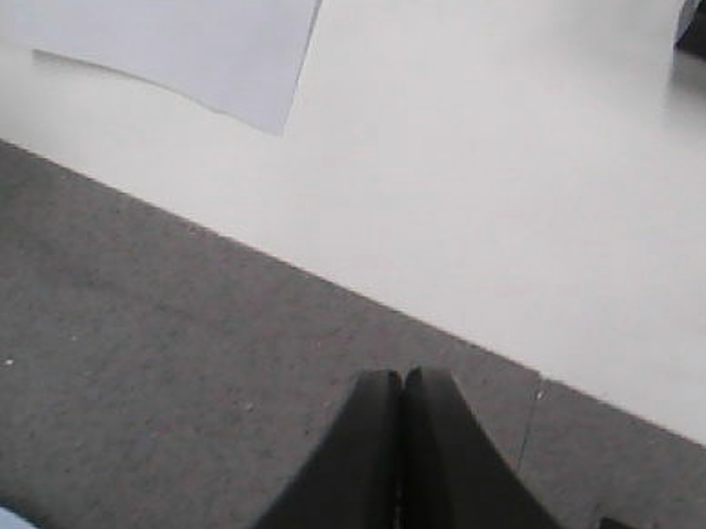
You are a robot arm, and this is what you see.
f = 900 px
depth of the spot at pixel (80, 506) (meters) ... 0.529
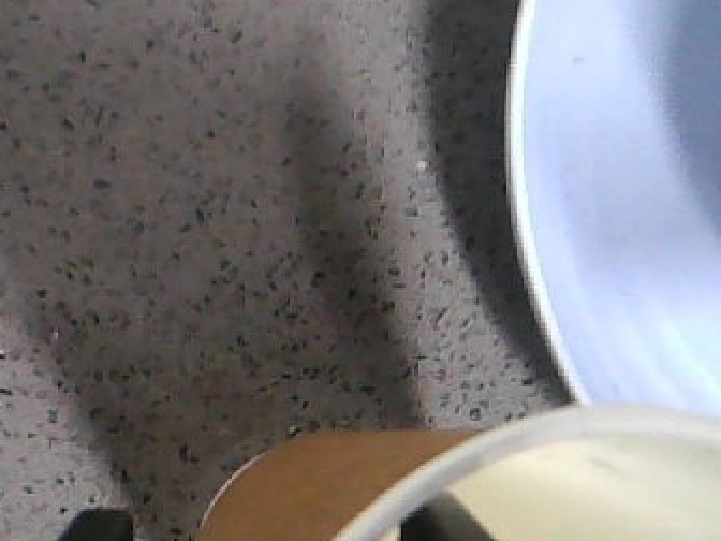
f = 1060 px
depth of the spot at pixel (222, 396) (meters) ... 0.224
